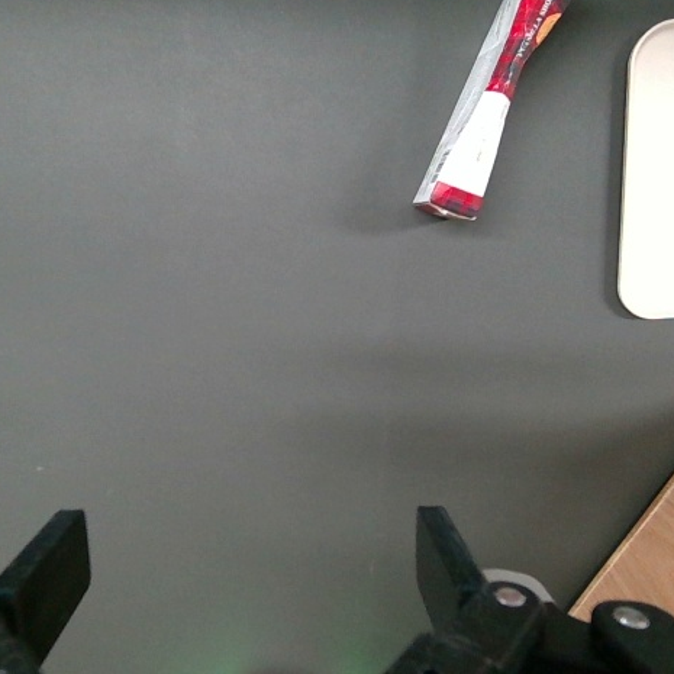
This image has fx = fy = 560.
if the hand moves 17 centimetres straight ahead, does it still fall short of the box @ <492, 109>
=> yes
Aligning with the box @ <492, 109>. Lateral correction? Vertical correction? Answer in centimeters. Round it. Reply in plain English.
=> Aiming the tool tip at the box @ <492, 109> without moving forward requires 16 centimetres to the right and 17 centimetres up.
